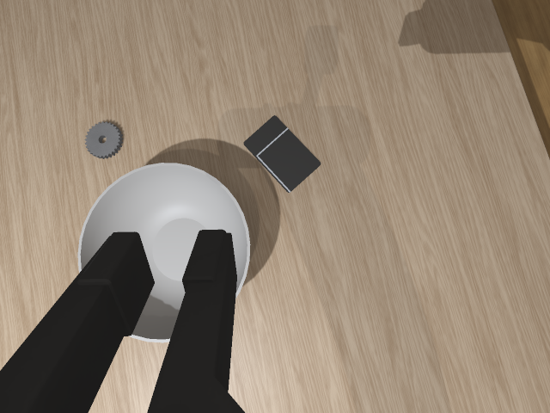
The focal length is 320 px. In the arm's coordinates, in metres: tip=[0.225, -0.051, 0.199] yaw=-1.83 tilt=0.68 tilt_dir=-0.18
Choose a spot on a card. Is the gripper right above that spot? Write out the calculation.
Card: pixel (282, 153)
Spot straight below the gripper: (270, 250)
Offset right in the picture ≈ 0.017 m
Offset up in the picture ≈ 0.116 m
Picture right, in the arm's axes = (cos(yaw), sin(yaw)) = (cos(-1.83), sin(-1.83)) = (-0.256, -0.967)
Picture up, in the arm's axes = (-sin(yaw), cos(yaw)) = (0.967, -0.256)
Move = offset right × picture right + offset up × picture up = 0.017 × (-0.256, -0.967) + 0.116 × (0.967, -0.256) = (0.108, -0.046) m
New position = tip + move = (0.225, -0.051) + (0.108, -0.046) = (0.333, -0.097) m
Length of the move = √(0.108² + (-0.046)²) = 0.117 m
Lined up (within 0.02 m)? 0.117 ≥ 0.02, so no
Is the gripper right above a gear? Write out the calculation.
Gear: pixel (98, 137)
Spot straight below the gripper: (270, 250)
Offset right in the picture ≈ -0.217 m
Offset up in the picture ≈ 0.146 m
Picture right, in the arm's axes = (cos(yaw), sin(yaw)) = (cos(-1.83), sin(-1.83)) = (-0.256, -0.967)
Picture up, in the arm's axes = (-sin(yaw), cos(yaw)) = (0.967, -0.256)
Move = offset right × picture right + offset up × picture up = -0.217 × (-0.256, -0.967) + 0.146 × (0.967, -0.256) = (0.197, 0.172) m
New position = tip + move = (0.225, -0.051) + (0.197, 0.172) = (0.422, 0.121) m
Length of the move = √(0.197² + 0.172²) = 0.262 m
Lined up (within 0.02 m)? 0.262 ≥ 0.02, so no
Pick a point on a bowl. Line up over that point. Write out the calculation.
Bowl: pixel (165, 231)
Spot straight below the gripper: (270, 250)
Offset right in the picture ≈ -0.127 m
Offset up in the picture ≈ 0.024 m
Picture right, in the arm's axes = (cos(yaw), sin(yaw)) = (cos(-1.83), sin(-1.83)) = (-0.256, -0.967)
Picture up, in the arm's axes = (-sin(yaw), cos(yaw)) = (0.967, -0.256)
Move = offset right × picture right + offset up × picture up = -0.127 × (-0.256, -0.967) + 0.024 × (0.967, -0.256) = (0.056, 0.117) m
New position = tip + move = (0.225, -0.051) + (0.056, 0.117) = (0.281, 0.066) m
Length of the move = √(0.056² + 0.117²) = 0.130 m
Lined up before moving (within 0.02 m)? 0.130 ≥ 0.02, so no
